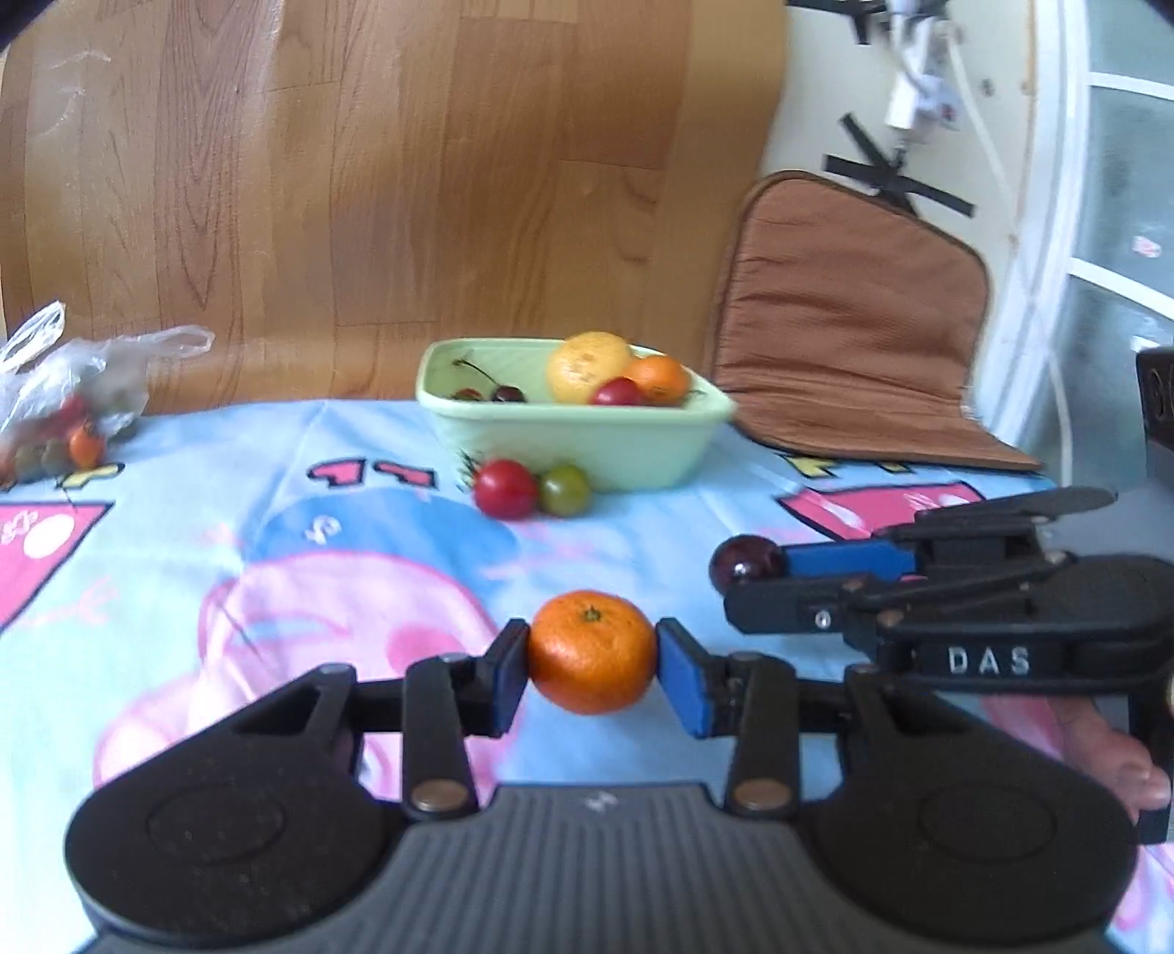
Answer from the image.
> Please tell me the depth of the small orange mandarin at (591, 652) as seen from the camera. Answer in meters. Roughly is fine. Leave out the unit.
0.14
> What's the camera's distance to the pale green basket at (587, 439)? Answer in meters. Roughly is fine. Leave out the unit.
0.27
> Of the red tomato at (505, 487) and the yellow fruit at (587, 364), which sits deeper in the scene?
yellow fruit
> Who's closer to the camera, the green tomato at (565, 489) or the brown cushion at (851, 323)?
green tomato
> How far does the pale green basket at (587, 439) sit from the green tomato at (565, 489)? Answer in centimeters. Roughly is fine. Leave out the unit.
3
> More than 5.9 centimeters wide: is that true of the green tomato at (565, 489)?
no
